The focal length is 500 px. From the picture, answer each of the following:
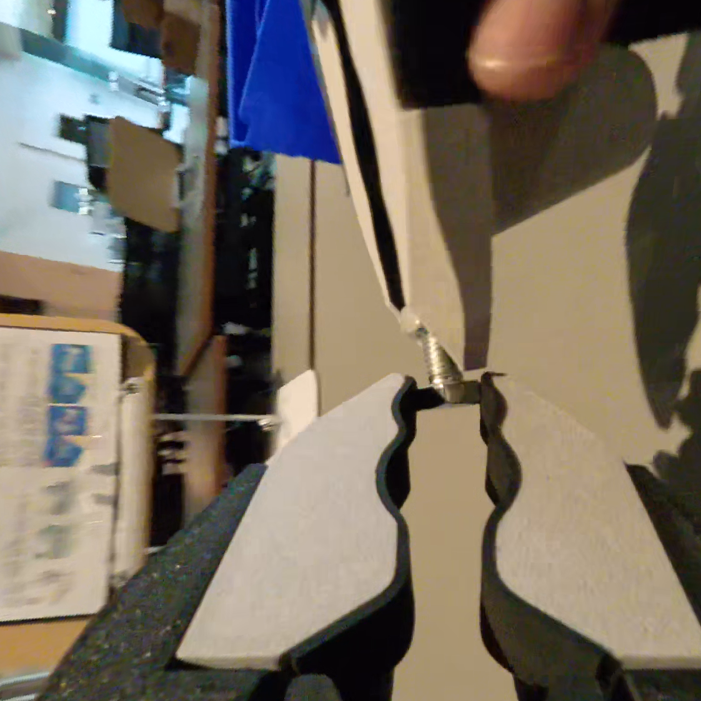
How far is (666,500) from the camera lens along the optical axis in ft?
0.252

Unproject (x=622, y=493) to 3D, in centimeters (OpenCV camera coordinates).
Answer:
(4.9, 2.6, 8.0)

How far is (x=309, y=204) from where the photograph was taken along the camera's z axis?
62.4 cm

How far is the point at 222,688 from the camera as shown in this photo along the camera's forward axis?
59 mm

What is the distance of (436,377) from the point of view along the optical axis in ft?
0.395

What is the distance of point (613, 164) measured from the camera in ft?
0.341

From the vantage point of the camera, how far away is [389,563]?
0.072 metres

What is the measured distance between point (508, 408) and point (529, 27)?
0.224ft

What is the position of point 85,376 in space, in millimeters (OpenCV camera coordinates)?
(-261, 35, 582)

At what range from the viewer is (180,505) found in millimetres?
2639

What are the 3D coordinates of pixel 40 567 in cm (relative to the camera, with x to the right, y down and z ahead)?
(-28.9, 21.5, 52.6)

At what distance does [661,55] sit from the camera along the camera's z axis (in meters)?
0.192

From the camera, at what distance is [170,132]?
545.1cm
